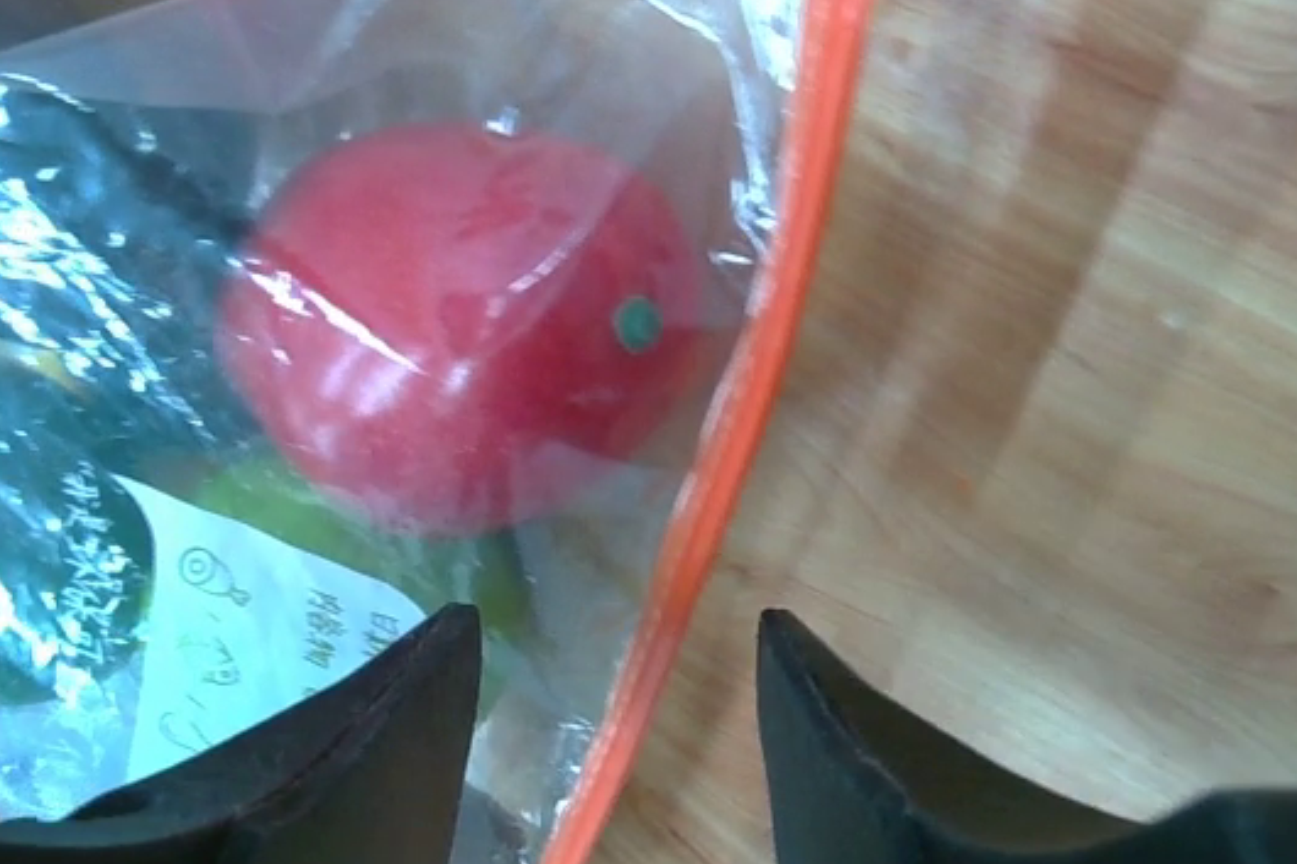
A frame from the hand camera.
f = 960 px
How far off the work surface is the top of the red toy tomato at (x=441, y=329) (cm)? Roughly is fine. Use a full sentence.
The top of the red toy tomato at (x=441, y=329) is 7 cm above the work surface.
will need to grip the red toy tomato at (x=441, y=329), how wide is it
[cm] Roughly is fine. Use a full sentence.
Edge to edge, the red toy tomato at (x=441, y=329) spans 6 cm.
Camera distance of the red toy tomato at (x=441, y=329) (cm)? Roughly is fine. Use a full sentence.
The photo places the red toy tomato at (x=441, y=329) at a depth of 12 cm.
